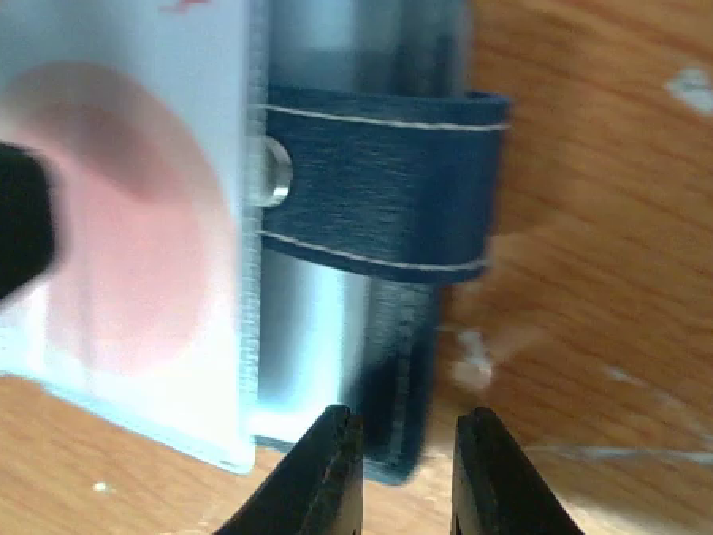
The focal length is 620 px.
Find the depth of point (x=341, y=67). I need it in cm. 7.6 cm.
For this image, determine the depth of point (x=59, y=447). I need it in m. 0.144 m.
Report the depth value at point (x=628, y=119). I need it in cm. 7.4 cm.
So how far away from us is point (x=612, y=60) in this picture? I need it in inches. 2.9 in.
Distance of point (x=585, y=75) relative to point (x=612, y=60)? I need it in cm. 0.4 cm.
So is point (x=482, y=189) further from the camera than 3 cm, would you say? Yes.
